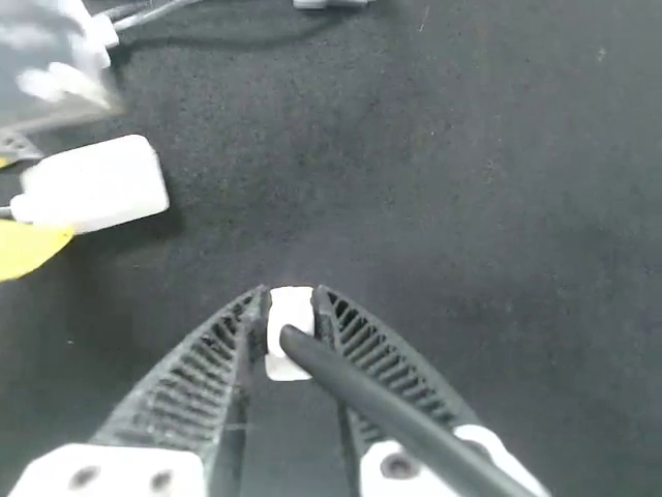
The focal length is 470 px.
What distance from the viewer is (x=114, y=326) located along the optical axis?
19.2 cm

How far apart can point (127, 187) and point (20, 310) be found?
6.6 centimetres

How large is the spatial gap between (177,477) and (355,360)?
0.04 m

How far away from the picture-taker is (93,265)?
19.7 centimetres

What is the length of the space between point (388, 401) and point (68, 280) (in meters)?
0.16

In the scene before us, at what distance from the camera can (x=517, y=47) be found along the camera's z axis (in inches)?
9.62

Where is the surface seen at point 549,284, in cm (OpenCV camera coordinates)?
(10.2, 1.9, 21.4)

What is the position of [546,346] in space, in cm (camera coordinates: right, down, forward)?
(9.7, 4.6, 20.6)

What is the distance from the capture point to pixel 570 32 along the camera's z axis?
250 millimetres

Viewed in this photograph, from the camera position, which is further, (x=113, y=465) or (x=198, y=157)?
(x=198, y=157)

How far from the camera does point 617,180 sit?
0.754 ft

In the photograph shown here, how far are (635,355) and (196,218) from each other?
203 mm

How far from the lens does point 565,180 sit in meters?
0.23

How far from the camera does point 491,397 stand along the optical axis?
0.651 feet

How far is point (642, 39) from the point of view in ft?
0.83

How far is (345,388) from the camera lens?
3.55 inches

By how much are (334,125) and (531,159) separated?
97 mm

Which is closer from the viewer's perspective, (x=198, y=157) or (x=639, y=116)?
(x=198, y=157)

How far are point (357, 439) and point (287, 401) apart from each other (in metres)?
0.12

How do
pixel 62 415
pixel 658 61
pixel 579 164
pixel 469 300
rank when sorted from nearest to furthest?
1. pixel 62 415
2. pixel 469 300
3. pixel 579 164
4. pixel 658 61

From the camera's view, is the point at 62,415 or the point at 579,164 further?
the point at 579,164

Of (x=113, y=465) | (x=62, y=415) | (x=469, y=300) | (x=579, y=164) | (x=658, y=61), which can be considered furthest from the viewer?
(x=658, y=61)

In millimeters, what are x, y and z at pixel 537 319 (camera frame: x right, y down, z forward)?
(94, 35, 209)
